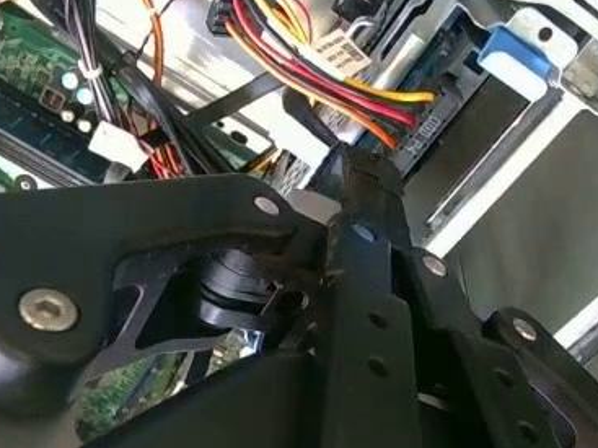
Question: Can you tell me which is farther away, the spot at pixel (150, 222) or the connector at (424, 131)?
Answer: connector at (424, 131)

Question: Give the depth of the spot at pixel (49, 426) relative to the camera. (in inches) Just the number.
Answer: 2.8

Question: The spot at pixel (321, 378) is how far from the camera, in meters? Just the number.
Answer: 0.079

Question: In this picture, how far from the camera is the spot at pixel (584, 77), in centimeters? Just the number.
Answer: 15.8

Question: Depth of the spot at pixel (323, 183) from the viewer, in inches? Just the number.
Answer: 6.1

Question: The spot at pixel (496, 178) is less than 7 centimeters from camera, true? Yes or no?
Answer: No.

